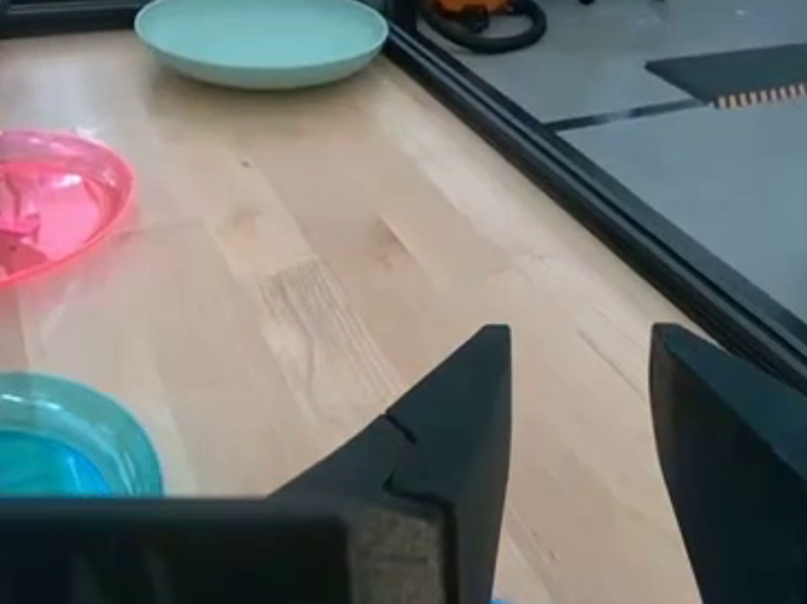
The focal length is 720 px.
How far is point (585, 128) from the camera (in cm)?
257.2
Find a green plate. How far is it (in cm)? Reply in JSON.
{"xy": [267, 36], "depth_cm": 62.3}
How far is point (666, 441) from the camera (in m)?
0.096
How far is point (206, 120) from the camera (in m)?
0.503
